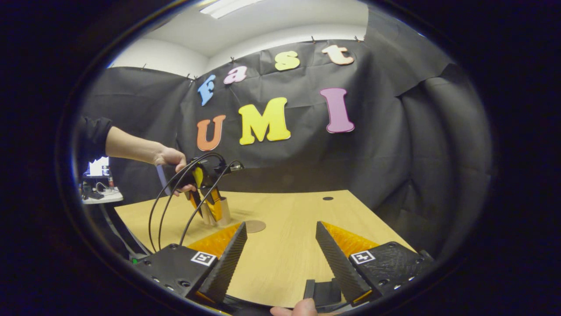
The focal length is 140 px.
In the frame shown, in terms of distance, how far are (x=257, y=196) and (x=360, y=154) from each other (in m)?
0.625

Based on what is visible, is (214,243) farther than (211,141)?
No

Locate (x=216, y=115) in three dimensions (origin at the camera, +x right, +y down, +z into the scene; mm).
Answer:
(-540, -436, 1025)

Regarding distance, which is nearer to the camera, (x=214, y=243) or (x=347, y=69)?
(x=214, y=243)

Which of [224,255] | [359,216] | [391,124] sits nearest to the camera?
[224,255]

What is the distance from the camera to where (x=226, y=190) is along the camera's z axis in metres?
0.909

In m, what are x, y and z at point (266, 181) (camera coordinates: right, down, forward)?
(-0.087, 0.136, 0.826)

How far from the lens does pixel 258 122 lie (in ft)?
2.844

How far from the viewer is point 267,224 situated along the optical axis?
425mm

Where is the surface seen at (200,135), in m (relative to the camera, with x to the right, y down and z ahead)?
(-0.697, -0.257, 1.062)

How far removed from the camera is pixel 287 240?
32.0 centimetres

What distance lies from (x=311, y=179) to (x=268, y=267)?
1.933 feet

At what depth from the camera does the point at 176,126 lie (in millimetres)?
1235

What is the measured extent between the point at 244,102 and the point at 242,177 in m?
0.617

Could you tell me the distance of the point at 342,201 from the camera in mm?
560

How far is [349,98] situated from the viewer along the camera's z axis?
66.8 cm

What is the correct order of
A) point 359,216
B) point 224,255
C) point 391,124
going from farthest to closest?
1. point 391,124
2. point 359,216
3. point 224,255

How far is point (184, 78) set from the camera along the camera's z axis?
1276 mm

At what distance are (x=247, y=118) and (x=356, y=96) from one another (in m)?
0.717

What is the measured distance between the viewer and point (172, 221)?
1.241 feet

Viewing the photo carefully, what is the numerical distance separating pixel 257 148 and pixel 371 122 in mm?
694

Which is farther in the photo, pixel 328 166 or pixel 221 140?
pixel 221 140

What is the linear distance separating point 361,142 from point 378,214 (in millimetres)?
483
